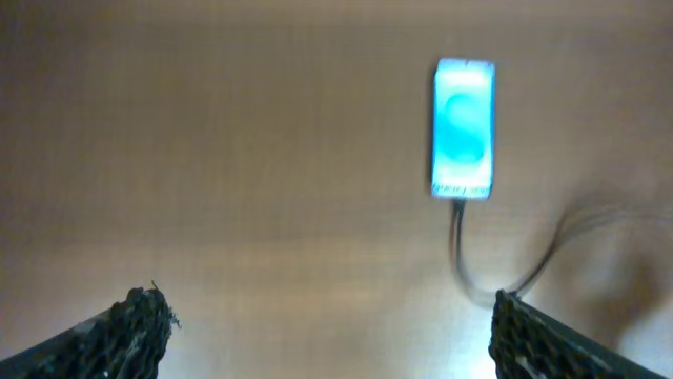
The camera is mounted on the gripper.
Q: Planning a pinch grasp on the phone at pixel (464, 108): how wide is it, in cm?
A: 7.6 cm
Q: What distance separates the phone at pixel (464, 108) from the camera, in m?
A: 0.415 m
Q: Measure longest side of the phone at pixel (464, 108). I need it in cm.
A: 17.5 cm
